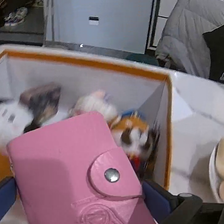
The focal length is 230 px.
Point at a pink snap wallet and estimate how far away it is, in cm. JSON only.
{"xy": [75, 168], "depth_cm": 11.2}
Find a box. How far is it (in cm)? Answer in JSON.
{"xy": [87, 65], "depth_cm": 35.3}
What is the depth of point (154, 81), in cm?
33.7
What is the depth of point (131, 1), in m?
1.631
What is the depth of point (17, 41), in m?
2.078
